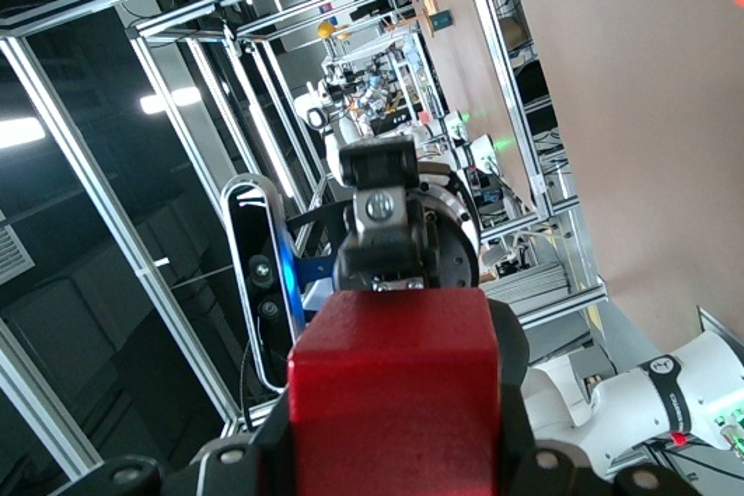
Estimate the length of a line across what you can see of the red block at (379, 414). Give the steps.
True span ≈ 4.7 cm
Endpoints: (292, 416), (498, 412)
Span in the image = √((498 - 292)² + (416 - 412)²) = 206 px
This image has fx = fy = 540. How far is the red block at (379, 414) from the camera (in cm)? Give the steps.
Depth = focal length · true span / span in the image = 540 · 4.7 / 206 = 12.3 cm
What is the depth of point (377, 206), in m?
0.17
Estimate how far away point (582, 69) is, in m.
1.12
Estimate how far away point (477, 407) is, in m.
0.12
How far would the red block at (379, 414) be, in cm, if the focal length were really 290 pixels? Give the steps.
Depth = focal length · true span / span in the image = 290 · 4.7 / 206 = 6.6 cm
